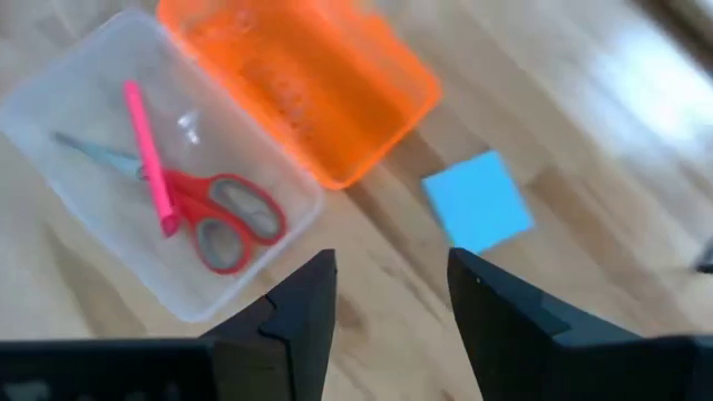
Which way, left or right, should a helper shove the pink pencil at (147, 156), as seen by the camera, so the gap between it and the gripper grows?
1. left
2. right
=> 1.
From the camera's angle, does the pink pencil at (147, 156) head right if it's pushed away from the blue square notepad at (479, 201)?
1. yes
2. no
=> 2.
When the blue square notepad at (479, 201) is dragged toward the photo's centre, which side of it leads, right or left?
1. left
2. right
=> 1.
